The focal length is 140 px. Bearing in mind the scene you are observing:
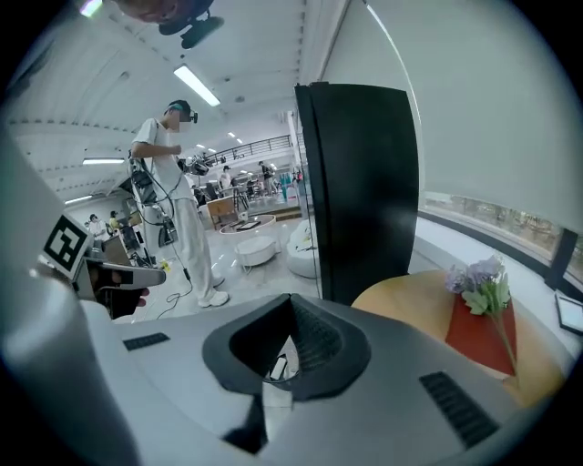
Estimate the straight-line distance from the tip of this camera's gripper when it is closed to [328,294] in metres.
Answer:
0.490

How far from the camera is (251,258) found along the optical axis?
130.7 centimetres

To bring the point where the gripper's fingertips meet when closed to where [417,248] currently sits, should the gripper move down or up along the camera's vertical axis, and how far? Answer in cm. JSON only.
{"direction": "down", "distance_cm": 5.6}

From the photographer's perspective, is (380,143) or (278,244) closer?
(380,143)

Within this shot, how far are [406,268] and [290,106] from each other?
12.536ft

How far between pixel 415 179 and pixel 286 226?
90.44 inches

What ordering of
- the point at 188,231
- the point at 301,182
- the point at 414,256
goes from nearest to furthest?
the point at 414,256 < the point at 188,231 < the point at 301,182

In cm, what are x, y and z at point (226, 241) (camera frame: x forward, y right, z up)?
(233.7, -119.1, -21.7)

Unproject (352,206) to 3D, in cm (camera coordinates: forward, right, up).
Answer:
(39.9, 18.4, 7.2)

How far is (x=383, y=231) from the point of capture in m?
0.423

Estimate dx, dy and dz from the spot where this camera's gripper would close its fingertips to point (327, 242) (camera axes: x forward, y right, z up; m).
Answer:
(0.338, 0.122, 0.010)

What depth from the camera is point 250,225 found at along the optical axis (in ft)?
4.210

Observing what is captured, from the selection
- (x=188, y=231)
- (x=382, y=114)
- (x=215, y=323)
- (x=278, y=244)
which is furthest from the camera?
(x=278, y=244)

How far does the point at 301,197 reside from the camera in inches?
95.59

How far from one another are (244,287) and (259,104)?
374.1 cm

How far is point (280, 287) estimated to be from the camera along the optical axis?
1.048 metres

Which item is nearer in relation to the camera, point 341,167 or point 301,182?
point 341,167

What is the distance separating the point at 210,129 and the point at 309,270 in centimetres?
401.6

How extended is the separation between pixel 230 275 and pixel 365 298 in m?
1.338

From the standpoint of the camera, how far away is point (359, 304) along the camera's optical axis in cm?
30.5

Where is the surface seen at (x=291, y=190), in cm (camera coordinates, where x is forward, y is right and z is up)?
(328.6, -3.9, 95.0)

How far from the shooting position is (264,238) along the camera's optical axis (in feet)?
5.091

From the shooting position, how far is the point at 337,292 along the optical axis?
0.514 meters

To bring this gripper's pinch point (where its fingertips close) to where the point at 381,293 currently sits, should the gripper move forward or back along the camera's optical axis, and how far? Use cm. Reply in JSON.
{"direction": "forward", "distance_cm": 21.0}

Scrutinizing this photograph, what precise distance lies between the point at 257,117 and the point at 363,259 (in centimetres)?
382.8

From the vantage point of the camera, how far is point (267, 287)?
1.070 meters

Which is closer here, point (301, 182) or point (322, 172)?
point (322, 172)
